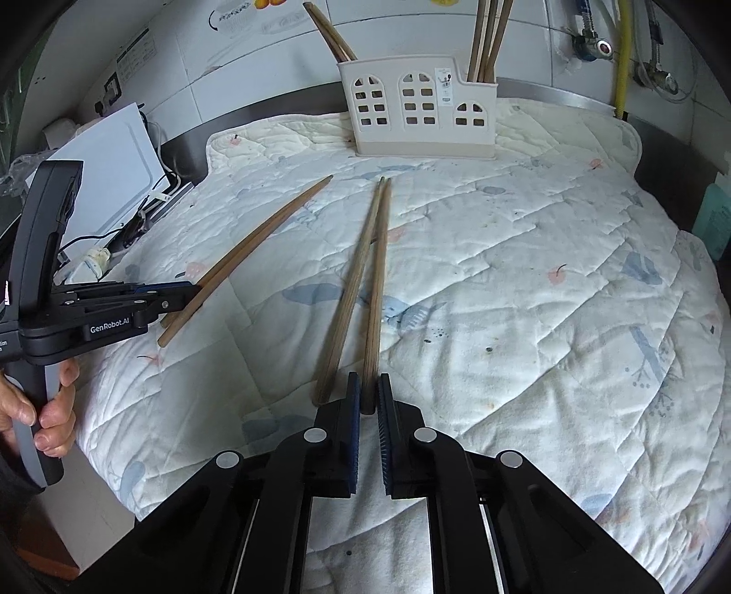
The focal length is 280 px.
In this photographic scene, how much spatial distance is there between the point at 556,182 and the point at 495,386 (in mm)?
274

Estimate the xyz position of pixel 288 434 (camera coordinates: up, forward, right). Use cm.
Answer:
(-5.7, 11.8, -3.5)

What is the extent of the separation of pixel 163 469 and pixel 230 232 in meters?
0.226

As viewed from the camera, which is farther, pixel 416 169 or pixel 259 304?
pixel 416 169

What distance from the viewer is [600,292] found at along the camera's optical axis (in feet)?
0.455

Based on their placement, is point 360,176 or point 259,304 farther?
point 360,176

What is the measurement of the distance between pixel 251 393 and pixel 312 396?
35mm

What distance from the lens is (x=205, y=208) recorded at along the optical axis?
1.068ft

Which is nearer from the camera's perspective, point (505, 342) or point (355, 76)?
point (505, 342)

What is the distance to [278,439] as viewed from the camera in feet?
0.382

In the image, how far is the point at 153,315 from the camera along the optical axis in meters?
0.139

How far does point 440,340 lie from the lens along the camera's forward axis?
0.139 m

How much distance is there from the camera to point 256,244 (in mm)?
228

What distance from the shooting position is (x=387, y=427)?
0.084m

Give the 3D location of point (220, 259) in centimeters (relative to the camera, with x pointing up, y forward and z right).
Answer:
(4.6, 22.4, -12.8)

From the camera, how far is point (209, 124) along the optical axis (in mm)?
420

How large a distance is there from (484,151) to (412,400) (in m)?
0.326
